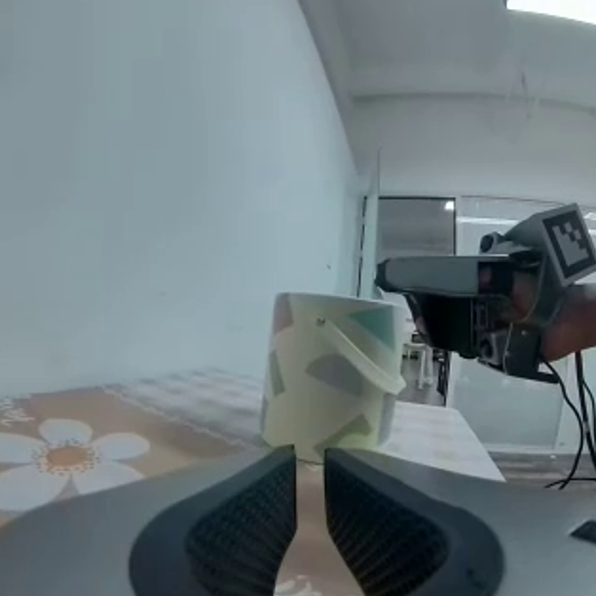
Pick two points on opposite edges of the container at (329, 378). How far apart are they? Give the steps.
Physical size ≈ 16.3 cm
Opposite edges: (267, 371), (402, 387)
Size in the image = √((402 − 267)² + (387 − 371)²) = 136 px
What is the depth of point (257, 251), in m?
0.955
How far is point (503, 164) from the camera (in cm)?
248.5
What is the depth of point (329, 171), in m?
1.769
